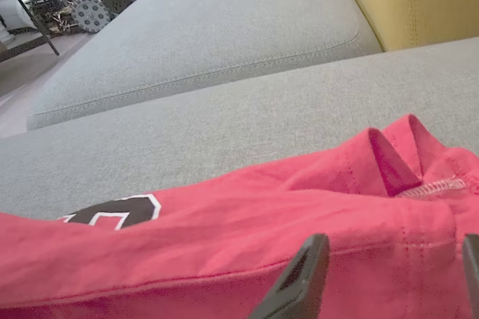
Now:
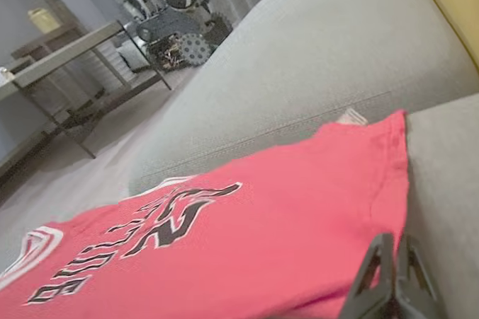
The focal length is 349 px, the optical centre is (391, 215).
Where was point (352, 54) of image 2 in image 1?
[273, 19]
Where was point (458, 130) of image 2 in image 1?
[357, 67]
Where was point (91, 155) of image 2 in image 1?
out of view
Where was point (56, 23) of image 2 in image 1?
out of view
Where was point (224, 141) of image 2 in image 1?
[141, 83]
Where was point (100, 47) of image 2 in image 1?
out of view
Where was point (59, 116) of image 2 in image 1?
out of view
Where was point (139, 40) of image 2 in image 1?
out of view
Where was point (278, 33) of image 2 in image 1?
out of view
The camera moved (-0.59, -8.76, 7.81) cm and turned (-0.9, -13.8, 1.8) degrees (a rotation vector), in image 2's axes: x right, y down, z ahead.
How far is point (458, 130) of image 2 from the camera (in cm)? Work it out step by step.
In image 1: (357, 67)
Lens distortion: small
Corrected for the turn = (357, 67) rotated by (0.9, 13.8, -1.8) degrees = (437, 60)
Parallax in y = 60 - 130 = -70 px
Pixels from centre = 60 - 215 = -155 px
Depth = (focal length · move down - pixels from centre · move ahead) / parallax = (349 · (-8.76) - (-155) · 7.81) / (-70) = (-3057.24 - (-1210.55)) / (-70) = -1846.69 / (-70) = 26.4 cm
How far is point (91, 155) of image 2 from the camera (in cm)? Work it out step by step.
In image 1: out of view, so can't triangulate
Depth ≈ 173.6 cm
